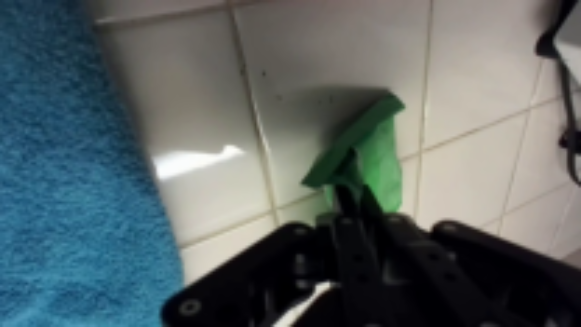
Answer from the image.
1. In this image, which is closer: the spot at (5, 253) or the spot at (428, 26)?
the spot at (5, 253)
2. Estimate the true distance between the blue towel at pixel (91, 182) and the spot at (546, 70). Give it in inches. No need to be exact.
12 inches
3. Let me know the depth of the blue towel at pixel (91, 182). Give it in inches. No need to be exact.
5 inches
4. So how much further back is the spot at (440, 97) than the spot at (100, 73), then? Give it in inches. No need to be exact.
4 inches
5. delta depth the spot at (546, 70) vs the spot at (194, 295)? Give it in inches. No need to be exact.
6 inches
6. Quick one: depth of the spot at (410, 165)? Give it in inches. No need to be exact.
9 inches
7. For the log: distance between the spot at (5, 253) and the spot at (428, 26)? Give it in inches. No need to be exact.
9 inches
